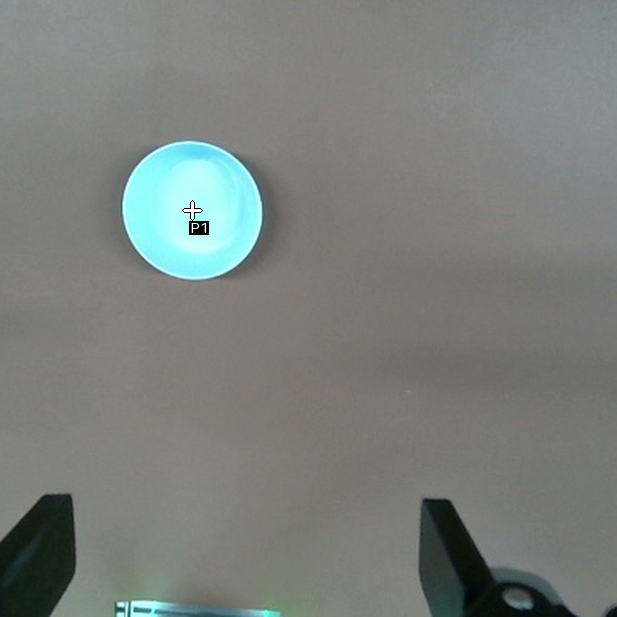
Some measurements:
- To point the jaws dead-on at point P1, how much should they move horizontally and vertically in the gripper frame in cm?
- left by 7.8 cm, up by 9.4 cm
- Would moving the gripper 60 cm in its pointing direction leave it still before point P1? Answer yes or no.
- no
